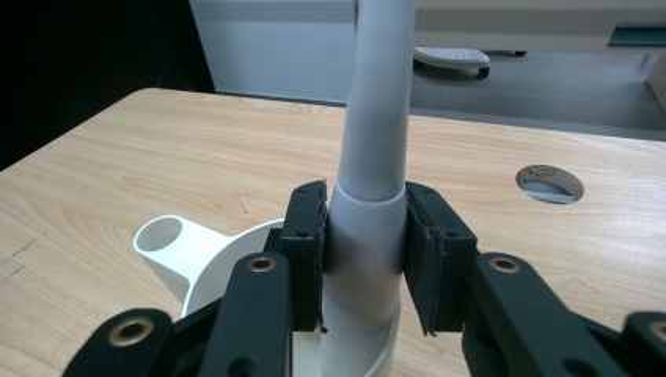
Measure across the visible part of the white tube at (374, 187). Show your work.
Physical size ≈ 1.7 cm
Edges: (336, 185), (405, 190)
Size in pixels = √((405 - 336)² + (190 - 185)²) = 69 px
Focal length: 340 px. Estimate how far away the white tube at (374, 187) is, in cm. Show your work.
Distance = focal length · physical size / size in pixels = 340 · 1.7 / 69 = 8.4 cm
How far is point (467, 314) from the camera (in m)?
0.073
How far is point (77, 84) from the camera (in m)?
1.154
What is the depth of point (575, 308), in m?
0.201
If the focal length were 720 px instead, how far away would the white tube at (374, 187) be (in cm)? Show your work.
Distance = focal length · physical size / size in pixels = 720 · 1.7 / 69 = 17.7 cm
